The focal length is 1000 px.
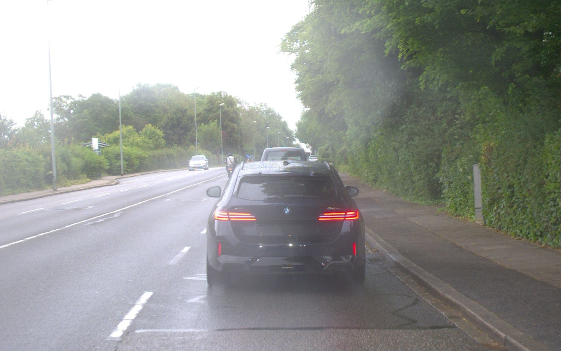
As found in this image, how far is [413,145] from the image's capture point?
28.2 metres

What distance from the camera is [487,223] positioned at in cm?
1920

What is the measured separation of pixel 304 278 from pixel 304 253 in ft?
0.86

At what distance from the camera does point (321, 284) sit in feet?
35.2

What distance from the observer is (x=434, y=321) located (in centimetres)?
960

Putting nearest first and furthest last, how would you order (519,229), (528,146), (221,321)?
(221,321)
(528,146)
(519,229)

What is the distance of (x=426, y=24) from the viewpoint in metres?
19.2

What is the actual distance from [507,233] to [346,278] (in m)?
7.39

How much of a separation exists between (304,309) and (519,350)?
331 centimetres

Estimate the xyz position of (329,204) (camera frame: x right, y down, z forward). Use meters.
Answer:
(0.54, 0.34, 10.80)

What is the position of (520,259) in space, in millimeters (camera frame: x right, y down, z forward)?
(3234, 1168, 13400)

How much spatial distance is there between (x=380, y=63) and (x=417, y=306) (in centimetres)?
2034

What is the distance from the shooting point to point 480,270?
12349 mm

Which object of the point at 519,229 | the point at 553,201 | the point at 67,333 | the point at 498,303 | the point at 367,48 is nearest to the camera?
the point at 67,333

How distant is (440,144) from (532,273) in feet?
48.5

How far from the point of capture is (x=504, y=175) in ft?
57.1

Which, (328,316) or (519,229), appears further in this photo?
(519,229)

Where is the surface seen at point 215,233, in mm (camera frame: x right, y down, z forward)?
(-679, 659, 10741)

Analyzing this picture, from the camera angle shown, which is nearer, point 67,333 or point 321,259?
point 67,333

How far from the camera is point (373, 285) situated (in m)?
10.9

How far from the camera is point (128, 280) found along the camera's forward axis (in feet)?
42.4

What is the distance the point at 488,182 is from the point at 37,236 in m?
8.66
